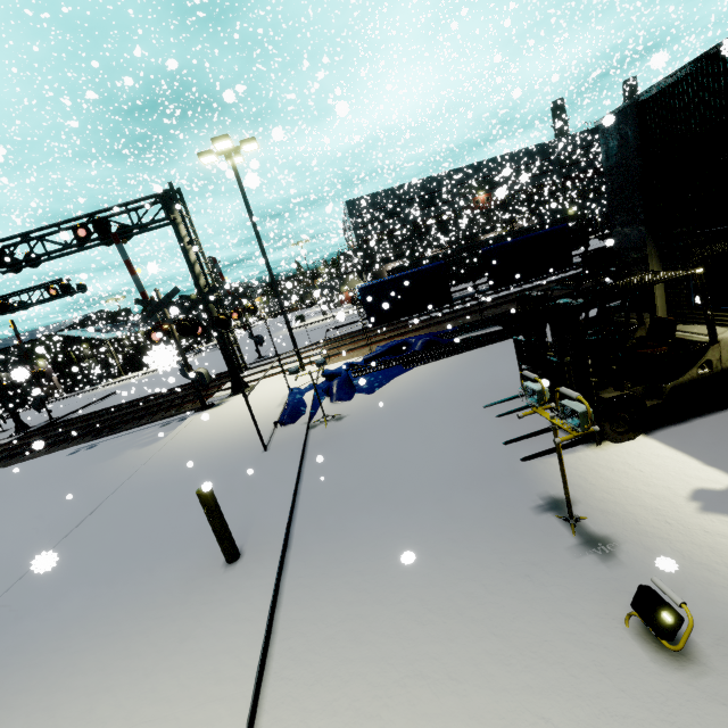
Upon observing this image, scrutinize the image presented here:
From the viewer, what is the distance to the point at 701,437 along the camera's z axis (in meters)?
5.06

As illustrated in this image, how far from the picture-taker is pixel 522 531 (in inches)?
172

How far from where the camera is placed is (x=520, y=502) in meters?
4.86

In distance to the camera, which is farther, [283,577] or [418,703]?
[283,577]

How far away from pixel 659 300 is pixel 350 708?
8.82 metres

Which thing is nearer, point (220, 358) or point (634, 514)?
point (634, 514)

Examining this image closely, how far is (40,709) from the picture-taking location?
3779 mm

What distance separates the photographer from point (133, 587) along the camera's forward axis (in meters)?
5.28

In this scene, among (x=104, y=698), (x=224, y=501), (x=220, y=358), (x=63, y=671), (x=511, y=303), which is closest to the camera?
(x=104, y=698)

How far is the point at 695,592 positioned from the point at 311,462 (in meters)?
6.20

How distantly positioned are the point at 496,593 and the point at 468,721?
1156 mm

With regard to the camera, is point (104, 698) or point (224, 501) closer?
point (104, 698)

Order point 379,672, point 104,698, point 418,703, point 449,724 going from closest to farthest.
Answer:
point 449,724, point 418,703, point 379,672, point 104,698

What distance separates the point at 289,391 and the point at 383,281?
6.36m

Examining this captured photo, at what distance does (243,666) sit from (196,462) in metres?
6.75

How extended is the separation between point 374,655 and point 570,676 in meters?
1.66

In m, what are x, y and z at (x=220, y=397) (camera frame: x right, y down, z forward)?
(-6.65, 1.55, 16.83)

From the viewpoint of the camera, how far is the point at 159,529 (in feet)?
21.9

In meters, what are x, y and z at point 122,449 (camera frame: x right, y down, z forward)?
(-9.27, 3.29, 13.96)

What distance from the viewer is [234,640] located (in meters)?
3.89

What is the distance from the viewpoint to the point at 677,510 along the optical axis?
13.3 feet

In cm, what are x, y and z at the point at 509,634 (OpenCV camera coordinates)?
(131, 245, 330)

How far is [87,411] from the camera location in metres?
28.1
